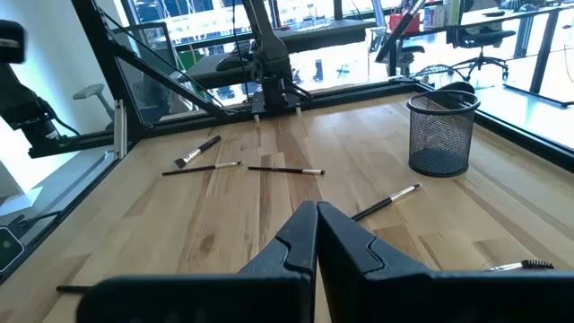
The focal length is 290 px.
### Please tell me the depth of pixel (66, 22) as seen from the camera. (in centimeters) Leave out the unit.
290.4

### Of pixel (196, 82) and pixel (408, 215), which lies nearer to the camera?
pixel (408, 215)

### Compute the depth of pixel (491, 145) in camera coordinates. (in centimeters) Leave out the unit.
46.0

### Depth check: is pixel (168, 236) in front of pixel (247, 103) from the camera's point of view? Answer yes or no.
Yes

### how far away is pixel (219, 108) from the camera in this shot
(in centimeters) Leave out the unit.
74.4

